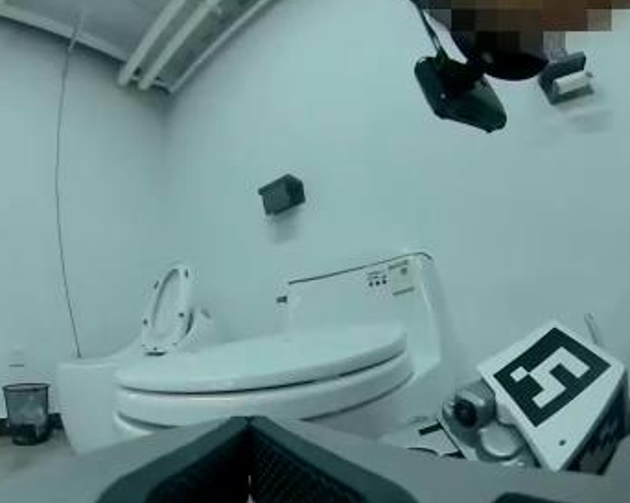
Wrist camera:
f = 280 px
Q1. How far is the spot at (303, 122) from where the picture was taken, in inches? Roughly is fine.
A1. 51 in

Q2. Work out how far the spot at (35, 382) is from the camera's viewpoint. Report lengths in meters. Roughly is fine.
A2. 0.86 m

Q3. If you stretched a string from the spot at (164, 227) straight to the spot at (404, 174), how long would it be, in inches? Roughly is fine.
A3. 64 in

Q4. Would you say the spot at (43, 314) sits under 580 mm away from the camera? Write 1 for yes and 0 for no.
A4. 0

